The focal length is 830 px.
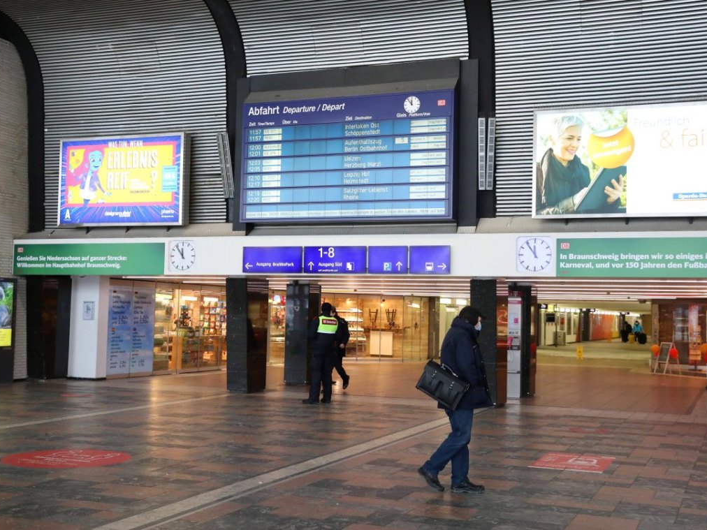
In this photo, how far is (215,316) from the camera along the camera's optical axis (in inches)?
870

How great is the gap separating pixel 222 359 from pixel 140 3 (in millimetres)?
10725

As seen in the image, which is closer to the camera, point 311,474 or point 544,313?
point 311,474

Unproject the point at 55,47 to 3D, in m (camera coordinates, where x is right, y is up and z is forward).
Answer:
(-6.02, 4.39, 16.71)

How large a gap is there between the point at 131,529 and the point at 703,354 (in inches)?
648

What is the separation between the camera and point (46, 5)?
15526 mm

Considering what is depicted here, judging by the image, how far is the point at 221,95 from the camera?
52.2 feet

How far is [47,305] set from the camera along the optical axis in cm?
1770

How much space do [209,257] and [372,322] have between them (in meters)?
12.2

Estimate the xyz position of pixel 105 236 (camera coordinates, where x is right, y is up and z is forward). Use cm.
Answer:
(-497, 57, 1661)

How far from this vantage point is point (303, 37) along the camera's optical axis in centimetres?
1505

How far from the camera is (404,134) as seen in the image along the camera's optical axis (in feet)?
46.5

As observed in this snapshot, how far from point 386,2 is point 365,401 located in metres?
6.98

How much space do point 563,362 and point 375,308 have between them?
7434 millimetres

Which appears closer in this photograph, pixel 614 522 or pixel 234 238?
pixel 614 522

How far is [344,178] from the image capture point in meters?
14.5

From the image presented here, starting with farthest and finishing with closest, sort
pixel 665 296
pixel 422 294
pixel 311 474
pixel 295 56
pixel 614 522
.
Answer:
pixel 422 294
pixel 665 296
pixel 295 56
pixel 311 474
pixel 614 522

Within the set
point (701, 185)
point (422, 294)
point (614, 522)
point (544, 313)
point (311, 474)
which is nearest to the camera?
point (614, 522)

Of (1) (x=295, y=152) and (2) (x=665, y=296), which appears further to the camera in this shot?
(2) (x=665, y=296)

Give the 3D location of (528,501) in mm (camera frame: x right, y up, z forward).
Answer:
(1466, -1984, 6935)

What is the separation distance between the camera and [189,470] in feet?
26.2

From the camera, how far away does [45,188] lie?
17.5 metres

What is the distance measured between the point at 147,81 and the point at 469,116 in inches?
256
